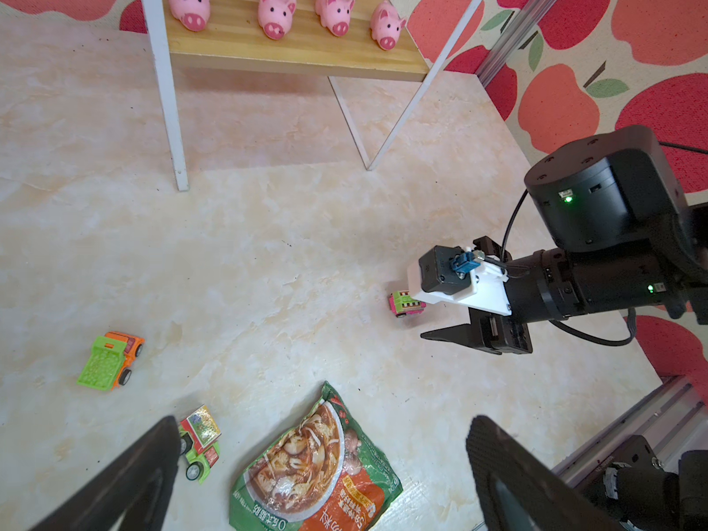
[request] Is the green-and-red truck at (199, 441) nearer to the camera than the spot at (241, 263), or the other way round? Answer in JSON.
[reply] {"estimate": "green-and-red truck at (199, 441)"}
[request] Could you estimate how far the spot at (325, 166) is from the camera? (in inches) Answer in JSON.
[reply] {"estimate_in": 18.0}
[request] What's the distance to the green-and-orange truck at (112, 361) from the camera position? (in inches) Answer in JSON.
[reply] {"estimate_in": 9.4}
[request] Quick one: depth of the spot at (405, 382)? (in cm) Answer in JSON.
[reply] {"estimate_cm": 37.5}
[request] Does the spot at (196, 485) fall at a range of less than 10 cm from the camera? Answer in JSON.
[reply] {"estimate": false}
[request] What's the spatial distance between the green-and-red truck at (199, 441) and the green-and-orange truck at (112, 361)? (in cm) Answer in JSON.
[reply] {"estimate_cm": 9.8}
